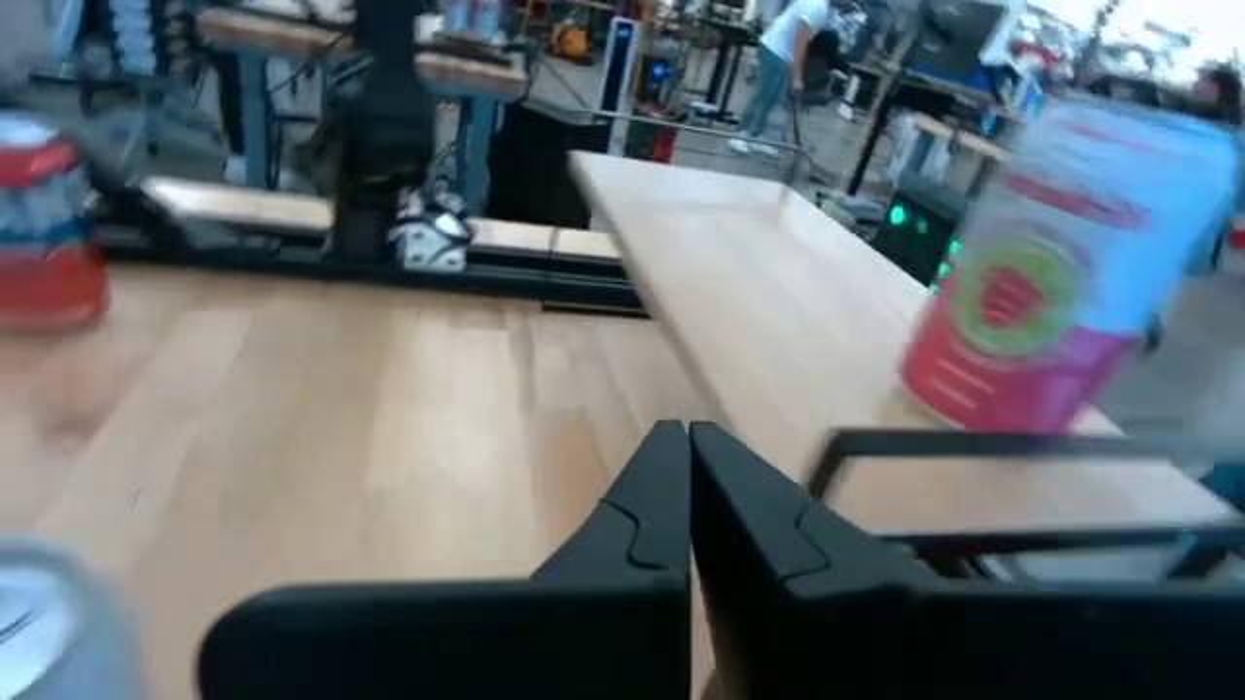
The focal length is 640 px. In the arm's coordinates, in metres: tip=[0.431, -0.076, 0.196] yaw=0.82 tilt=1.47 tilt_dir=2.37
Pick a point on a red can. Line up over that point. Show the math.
Red can: pixel (53, 280)
Spot straight below the gripper: below the image
Error right in the image ≈ -0.331 m
Error up in the image ≈ 0.265 m
Image right, in the arm's axes = (cos(yaw), sin(yaw)) = (cos(0.82), sin(0.82)) = (0.682, 0.731)
Image up, in the arm's axes = (-sin(yaw), cos(yaw)) = (-0.731, 0.682)
Move = error right × image right + error up × image up = -0.331 × (0.682, 0.731) + 0.265 × (-0.731, 0.682) = (-0.419, -0.061) m
New position = tip + move = (0.431, -0.076) + (-0.419, -0.061) = (0.012, -0.137) m
Length of the move = √((-0.419)² + (-0.061)²) = 0.423 m
Already lined up (within 0.02 m)? 0.423 ≥ 0.02, so no
